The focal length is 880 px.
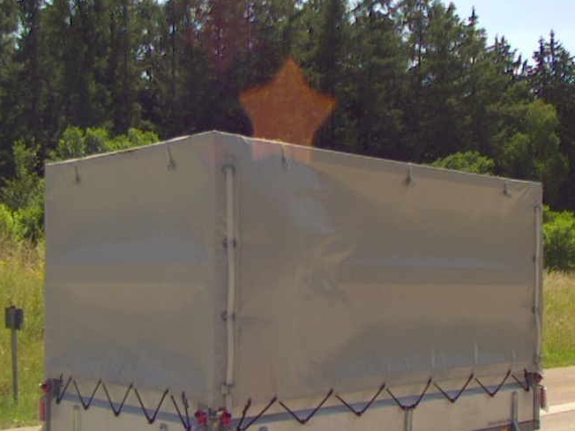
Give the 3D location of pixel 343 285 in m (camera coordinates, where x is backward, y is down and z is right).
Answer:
(-3.96, 0.30, 0.24)

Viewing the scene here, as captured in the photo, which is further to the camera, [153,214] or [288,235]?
[153,214]

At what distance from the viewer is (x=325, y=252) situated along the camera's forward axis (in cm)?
390

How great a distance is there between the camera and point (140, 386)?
4.72 m

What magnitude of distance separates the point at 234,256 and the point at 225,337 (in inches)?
16.0

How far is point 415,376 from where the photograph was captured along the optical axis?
4.38 metres

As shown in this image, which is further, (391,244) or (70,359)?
(391,244)

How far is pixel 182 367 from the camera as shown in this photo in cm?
444

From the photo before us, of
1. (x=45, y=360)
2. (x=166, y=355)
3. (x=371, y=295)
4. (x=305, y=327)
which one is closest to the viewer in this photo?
(x=45, y=360)

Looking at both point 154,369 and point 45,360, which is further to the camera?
point 154,369

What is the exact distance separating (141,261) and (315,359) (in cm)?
137

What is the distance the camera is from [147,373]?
15.4ft

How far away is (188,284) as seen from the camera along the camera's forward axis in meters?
4.48

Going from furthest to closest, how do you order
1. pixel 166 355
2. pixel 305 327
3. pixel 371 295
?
1. pixel 166 355
2. pixel 371 295
3. pixel 305 327

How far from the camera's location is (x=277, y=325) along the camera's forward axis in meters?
4.01

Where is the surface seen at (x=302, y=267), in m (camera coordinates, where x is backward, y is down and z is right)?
(-3.84, 0.22, 0.06)

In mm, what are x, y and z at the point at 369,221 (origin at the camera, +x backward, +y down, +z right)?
(-4171, 31, 373)

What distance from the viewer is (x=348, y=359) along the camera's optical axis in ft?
13.0

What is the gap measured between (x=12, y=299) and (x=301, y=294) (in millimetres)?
1371

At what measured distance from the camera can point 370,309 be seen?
13.6 ft

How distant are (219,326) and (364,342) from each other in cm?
74

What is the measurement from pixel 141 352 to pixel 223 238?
875 millimetres

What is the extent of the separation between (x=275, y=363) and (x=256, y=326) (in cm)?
23
